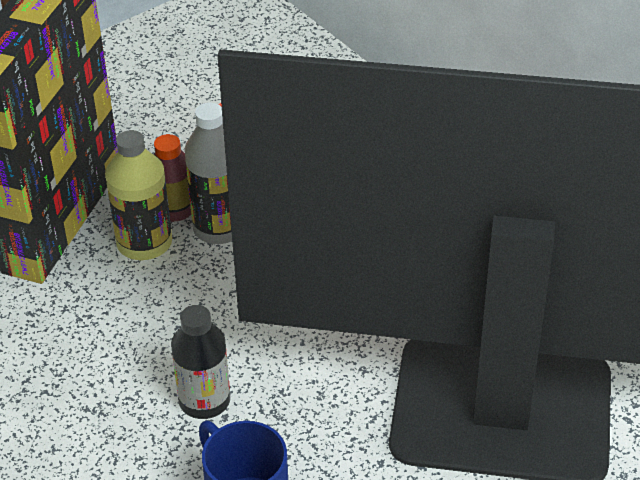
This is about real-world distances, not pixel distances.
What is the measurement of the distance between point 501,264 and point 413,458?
0.249 metres

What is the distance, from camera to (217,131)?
5.187 ft

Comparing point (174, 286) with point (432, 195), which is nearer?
point (432, 195)

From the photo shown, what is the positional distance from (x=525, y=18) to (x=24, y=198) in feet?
2.009

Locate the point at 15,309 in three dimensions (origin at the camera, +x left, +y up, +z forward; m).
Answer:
(0.338, -0.077, 1.606)

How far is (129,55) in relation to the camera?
76.08 inches

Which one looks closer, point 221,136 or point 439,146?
point 439,146

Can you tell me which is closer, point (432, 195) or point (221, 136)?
point (432, 195)

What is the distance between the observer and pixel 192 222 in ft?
5.517

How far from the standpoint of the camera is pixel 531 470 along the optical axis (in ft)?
4.686

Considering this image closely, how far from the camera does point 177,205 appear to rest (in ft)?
5.530

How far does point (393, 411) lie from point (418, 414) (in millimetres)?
26

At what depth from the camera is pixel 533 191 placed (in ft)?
4.174

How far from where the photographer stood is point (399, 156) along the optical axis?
1.268 meters

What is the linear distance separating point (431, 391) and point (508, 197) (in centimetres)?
29.8

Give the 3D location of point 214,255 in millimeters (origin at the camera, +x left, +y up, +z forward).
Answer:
(121, -18, 1662)

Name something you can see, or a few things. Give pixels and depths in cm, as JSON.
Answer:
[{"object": "bottle", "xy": [208, 176], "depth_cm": 160.1}]

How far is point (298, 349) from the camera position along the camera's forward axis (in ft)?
5.113
